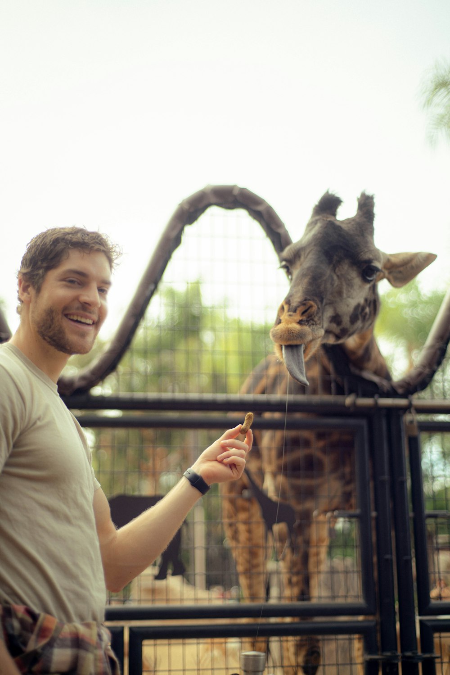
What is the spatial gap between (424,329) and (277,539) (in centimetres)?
1810

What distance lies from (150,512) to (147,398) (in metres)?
1.16

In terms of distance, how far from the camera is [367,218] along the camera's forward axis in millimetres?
3650

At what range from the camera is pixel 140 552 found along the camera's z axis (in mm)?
1957

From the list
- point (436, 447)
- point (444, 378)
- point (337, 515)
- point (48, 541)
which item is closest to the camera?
point (48, 541)

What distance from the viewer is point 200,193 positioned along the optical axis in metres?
3.59

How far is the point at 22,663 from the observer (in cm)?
147

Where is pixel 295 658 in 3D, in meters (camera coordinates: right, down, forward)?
(0.41, 1.87, 3.55)

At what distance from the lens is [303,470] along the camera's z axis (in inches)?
136

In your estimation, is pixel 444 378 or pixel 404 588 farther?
pixel 444 378

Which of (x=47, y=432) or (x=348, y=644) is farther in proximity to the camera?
(x=348, y=644)

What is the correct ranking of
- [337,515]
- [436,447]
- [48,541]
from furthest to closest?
[436,447], [337,515], [48,541]

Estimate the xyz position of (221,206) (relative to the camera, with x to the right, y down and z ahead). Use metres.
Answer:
(-0.02, -0.79, 3.66)

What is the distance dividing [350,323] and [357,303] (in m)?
0.14

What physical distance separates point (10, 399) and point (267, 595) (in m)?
2.00

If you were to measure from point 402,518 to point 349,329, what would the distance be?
1.06 metres

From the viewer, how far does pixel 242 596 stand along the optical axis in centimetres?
448

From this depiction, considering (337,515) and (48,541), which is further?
(337,515)

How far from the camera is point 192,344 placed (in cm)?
1872

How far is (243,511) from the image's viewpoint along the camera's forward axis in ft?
18.6

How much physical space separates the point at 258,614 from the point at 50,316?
1877 mm

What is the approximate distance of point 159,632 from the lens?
108 inches

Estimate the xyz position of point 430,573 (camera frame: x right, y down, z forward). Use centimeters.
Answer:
(119, 136, 353)
